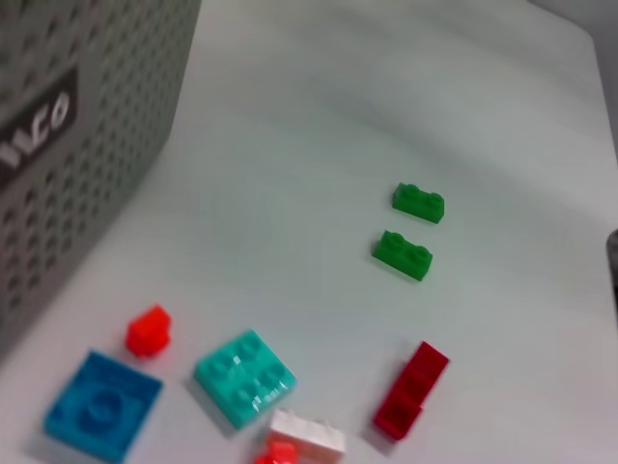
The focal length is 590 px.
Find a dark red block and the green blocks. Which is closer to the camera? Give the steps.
Dark red block: pixel (412, 391), depth ≈ 26.8 cm
Green blocks: pixel (418, 201), depth ≈ 36.8 cm
Compare the depths: 26.8 < 36.8
Closer to the camera: dark red block
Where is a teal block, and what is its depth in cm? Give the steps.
Pixel: (243, 376)
Endpoints: (221, 347), (268, 408)
Size in pixels = √((268 − 221)² + (408 − 347)²) = 77 px
Physical size ≈ 3.2 cm
Distance = focal length × physical size ÷ size in pixels = 590 × 3.2 ÷ 77 = 24.5 cm
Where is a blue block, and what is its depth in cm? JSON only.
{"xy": [103, 402], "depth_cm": 22.3}
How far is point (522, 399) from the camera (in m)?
0.296
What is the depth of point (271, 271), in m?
0.303
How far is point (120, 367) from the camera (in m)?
0.230
